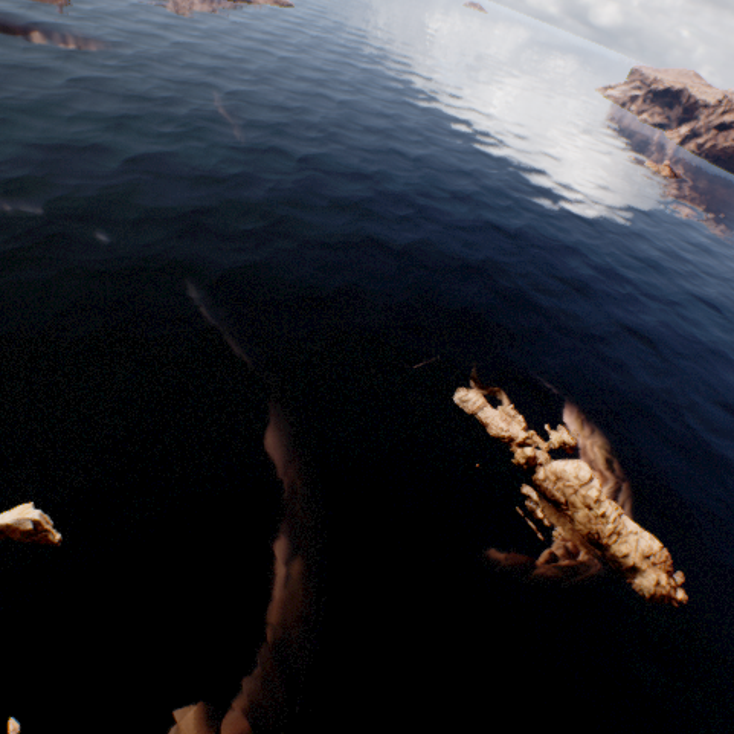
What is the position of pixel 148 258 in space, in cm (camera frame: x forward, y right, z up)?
(3670, -1690, 846)

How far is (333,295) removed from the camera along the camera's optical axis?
40724 mm

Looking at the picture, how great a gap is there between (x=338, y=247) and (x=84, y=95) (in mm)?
35973

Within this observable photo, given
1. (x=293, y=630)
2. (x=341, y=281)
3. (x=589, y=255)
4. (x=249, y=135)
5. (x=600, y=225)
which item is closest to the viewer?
(x=293, y=630)

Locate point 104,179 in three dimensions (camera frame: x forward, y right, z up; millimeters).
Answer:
(42359, -23776, 17079)

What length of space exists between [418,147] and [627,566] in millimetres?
64651

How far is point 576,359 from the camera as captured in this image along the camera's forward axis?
4535 cm

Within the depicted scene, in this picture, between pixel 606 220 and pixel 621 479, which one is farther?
pixel 606 220

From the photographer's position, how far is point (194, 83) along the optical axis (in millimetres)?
65698

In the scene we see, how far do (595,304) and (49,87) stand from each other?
65.5 metres

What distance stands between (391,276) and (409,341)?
883 centimetres

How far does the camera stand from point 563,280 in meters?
56.5

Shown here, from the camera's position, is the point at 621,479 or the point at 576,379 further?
the point at 576,379

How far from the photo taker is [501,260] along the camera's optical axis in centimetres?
5521

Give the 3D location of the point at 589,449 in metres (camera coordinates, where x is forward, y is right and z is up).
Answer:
(37.24, 16.42, -5.96)

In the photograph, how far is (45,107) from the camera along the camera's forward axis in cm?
4818

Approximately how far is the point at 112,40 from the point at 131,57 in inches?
256

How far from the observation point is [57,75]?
54308mm

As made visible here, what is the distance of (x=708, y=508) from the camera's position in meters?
36.8

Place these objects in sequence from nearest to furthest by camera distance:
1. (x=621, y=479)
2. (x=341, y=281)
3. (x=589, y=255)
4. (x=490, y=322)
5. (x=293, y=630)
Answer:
(x=293, y=630)
(x=621, y=479)
(x=341, y=281)
(x=490, y=322)
(x=589, y=255)

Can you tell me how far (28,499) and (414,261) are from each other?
1477 inches

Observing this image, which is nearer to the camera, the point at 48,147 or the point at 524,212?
the point at 48,147

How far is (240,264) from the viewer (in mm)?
39690
